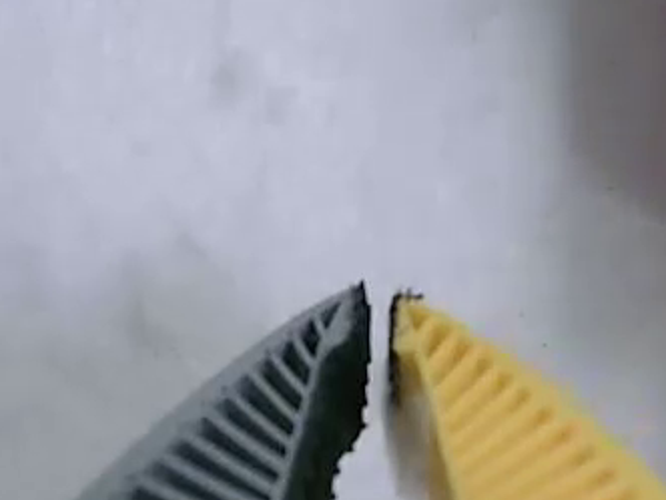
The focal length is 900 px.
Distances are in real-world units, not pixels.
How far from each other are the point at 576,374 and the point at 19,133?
0.137 m

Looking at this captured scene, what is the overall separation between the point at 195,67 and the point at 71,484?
0.095 m

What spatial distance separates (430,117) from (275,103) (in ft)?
0.119

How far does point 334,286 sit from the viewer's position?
19.5 centimetres

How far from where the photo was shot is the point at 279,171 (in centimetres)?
20.6

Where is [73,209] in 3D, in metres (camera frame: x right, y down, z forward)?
(-0.057, -0.009, 0.209)

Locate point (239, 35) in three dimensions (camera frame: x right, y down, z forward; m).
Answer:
(-0.023, -0.052, 0.220)

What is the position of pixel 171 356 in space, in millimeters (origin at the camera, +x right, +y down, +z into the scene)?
(-33, 22, 195)

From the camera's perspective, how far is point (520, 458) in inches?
3.91

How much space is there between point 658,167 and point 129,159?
4.71 inches

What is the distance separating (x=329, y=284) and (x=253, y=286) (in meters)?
0.016

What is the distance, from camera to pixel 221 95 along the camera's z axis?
8.46 inches

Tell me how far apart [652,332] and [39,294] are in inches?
5.11

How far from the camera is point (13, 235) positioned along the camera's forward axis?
8.23 inches

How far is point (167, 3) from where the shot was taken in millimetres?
226

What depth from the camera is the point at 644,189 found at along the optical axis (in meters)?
0.193

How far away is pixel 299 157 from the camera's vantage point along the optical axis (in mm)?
207

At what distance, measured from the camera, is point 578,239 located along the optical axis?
0.191 m
